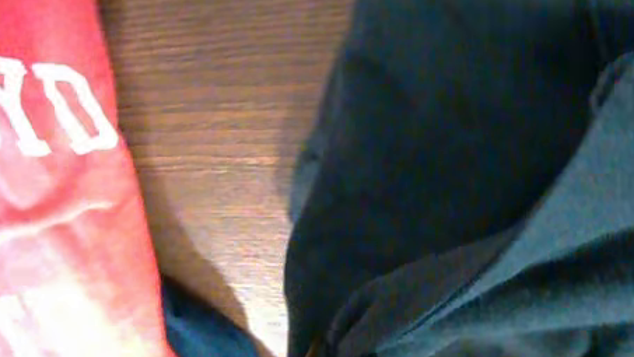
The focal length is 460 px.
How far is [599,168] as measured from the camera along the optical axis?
0.156 meters

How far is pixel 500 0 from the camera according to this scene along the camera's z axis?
16.1 cm

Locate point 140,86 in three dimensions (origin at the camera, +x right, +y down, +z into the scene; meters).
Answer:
(-0.077, -0.040, 0.207)

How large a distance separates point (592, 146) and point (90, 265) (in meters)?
0.209

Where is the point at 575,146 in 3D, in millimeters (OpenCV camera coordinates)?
(97, -12, 163)

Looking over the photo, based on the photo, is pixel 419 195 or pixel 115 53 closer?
pixel 419 195

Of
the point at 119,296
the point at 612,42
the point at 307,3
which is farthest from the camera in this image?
the point at 119,296

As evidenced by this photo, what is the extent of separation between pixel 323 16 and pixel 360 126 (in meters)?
0.045

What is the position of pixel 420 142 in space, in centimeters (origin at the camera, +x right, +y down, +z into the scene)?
(4.1, -1.4, 17.9)

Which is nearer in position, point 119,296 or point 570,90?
point 570,90

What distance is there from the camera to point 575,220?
0.159 m

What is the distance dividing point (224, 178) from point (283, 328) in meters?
0.077

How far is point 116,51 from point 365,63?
11.0 centimetres

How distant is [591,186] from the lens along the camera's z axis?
6.16 inches

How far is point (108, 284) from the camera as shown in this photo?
8.08 inches

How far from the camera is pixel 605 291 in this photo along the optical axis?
158mm

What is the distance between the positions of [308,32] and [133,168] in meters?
0.100

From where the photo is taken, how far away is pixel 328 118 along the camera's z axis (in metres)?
0.187

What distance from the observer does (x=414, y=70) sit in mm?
174

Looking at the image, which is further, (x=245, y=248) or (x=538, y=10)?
(x=245, y=248)

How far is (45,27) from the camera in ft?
0.615

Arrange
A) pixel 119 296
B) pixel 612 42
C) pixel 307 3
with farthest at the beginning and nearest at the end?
pixel 119 296 > pixel 307 3 > pixel 612 42

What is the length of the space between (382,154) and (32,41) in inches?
5.70
